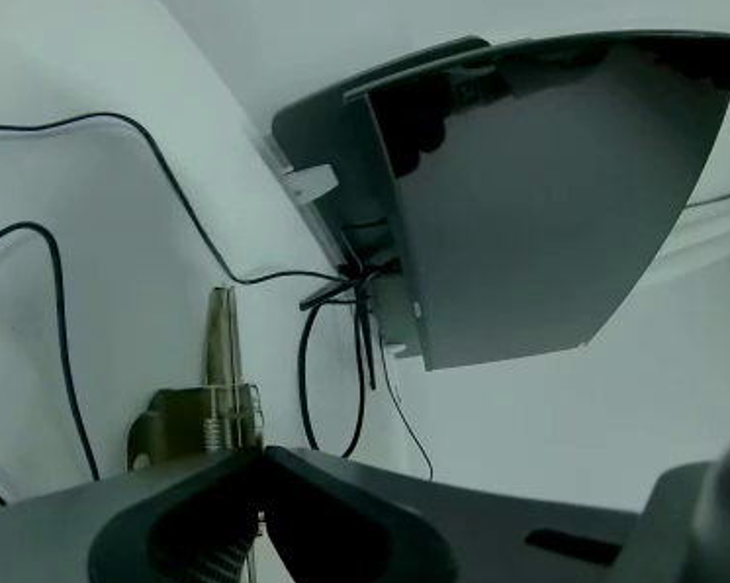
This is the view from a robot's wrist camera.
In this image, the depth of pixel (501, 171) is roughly 24.2 cm.
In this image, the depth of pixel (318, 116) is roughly 27.2 cm.
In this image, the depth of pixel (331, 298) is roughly 36.5 cm.
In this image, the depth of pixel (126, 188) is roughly 10.1 cm.
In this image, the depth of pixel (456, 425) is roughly 103.9 cm.
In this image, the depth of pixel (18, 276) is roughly 4.9 cm.
